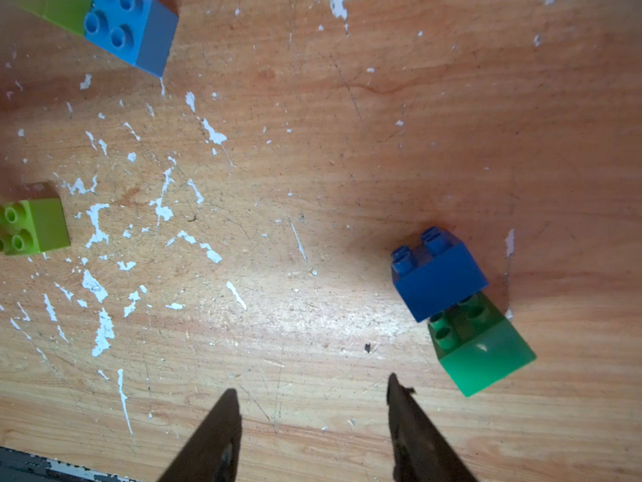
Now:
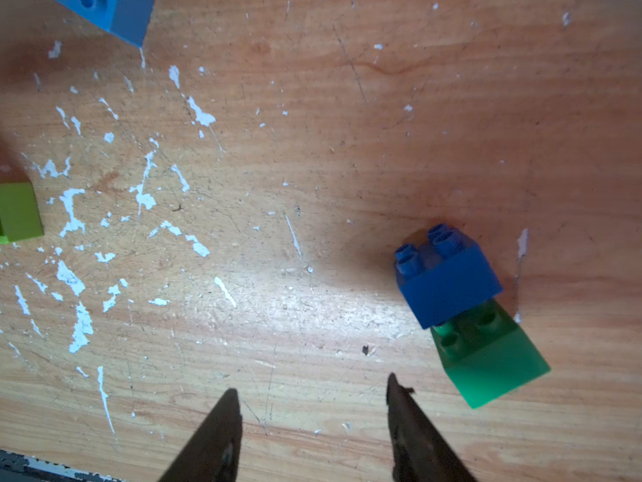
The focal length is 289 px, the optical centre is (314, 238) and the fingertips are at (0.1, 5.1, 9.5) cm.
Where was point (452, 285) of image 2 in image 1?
[442, 281]
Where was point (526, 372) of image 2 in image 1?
[515, 361]
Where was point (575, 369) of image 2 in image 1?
[567, 362]
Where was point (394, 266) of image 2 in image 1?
[390, 266]
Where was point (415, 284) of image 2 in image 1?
[408, 281]
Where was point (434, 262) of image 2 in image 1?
[425, 260]
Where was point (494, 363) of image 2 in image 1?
[484, 353]
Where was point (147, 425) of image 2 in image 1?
[163, 426]
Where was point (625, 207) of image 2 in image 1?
[603, 207]
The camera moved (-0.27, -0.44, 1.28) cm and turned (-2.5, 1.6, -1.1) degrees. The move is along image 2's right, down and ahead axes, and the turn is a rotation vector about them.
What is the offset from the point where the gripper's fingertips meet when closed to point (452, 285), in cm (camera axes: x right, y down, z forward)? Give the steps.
Match in image 1: (442, 281)
Lens distortion: small
Corrected for the turn = (442, 281) rotated by (2.5, -1.6, 1.1) degrees = (431, 270)
Parallax in x = 431 − 452 = -21 px
Pixels from centre = 431 − 314 = 117 px
Depth = (focal length × move right − pixels from centre × move ahead) ÷ parallax = (289 × (-0.27) − 117 × 1.28) ÷ (-21) = (-78.03 − 149.76) ÷ (-21) = -227.79 ÷ (-21) = 10.8 cm
Right of the camera = (x − centre x) × depth ÷ focal length = (452 − 314) × 10.8 ÷ 289 = 5.2 cm
Down from the camera = (y − centre y) × depth ÷ focal length = (285 − 238) × 10.8 ÷ 289 = 1.8 cm
From the fingertips = (right, down, depth) − fingertips = (5.2, 1.8, 10.8) − (0.1, 5.1, 9.5) = (5.1, -3.3, 1.3) cm
Between the fingers? no
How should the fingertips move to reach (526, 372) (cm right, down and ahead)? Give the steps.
Match in image 1: (515, 361)
Lens distortion: small
Corrected for the turn = (515, 361) rotated by (2.5, -1.6, 1.1) degrees = (498, 348)
Parallax in x = 498 − 526 = -28 px
Pixels from centre = 498 − 314 = 184 px
Depth = (focal length × move right − pixels from centre × move ahead) ÷ parallax = (289 × (-0.27) − 184 × 1.28) ÷ (-28) = (-78.03 − 235.52) ÷ (-28) = -313.55 ÷ (-28) = 11.2 cm
Right of the camera ≈ 8.2 cm
Down from the camera ≈ 4.8 cm
From the fingertips = (right, down, depth) − fingertips = (8.2, 4.8, 11.2) − (0.1, 5.1, 9.5) = (8.1, -0.3, 1.7) cm
Between the fingers? no
